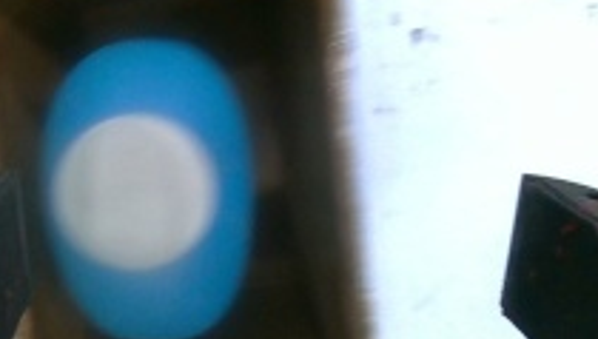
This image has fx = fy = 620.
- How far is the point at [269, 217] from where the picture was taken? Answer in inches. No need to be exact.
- 13 inches
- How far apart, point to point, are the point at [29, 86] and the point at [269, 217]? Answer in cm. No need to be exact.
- 16 centimeters
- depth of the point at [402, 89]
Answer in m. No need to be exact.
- 0.33 meters
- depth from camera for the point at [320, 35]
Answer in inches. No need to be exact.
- 6 inches
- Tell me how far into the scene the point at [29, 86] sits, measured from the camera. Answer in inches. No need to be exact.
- 8 inches
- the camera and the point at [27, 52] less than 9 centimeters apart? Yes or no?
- no
